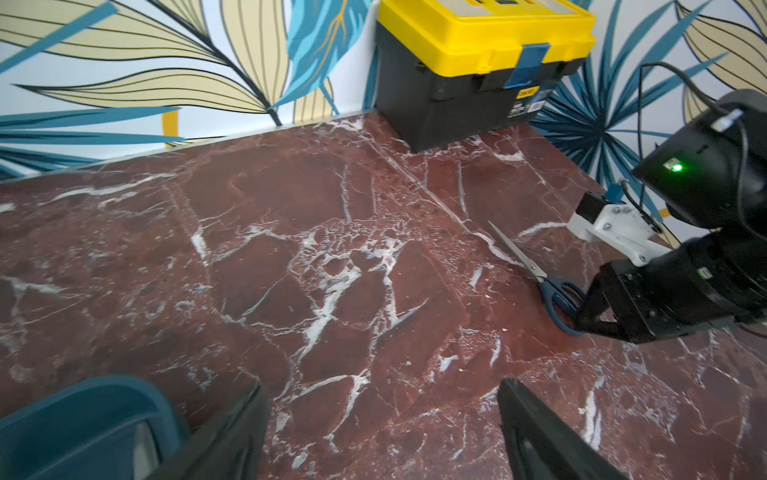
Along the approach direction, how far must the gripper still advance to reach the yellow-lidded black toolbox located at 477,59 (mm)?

351 mm

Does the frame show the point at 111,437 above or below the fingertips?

Below

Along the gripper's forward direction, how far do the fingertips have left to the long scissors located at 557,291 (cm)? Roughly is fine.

21 cm

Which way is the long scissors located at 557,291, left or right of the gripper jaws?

Right

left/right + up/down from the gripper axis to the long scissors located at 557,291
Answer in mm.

Right by 223 mm; down by 122 mm

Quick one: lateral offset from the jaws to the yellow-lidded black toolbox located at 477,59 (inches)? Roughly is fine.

Right by 5 in

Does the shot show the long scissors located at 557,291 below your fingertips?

No

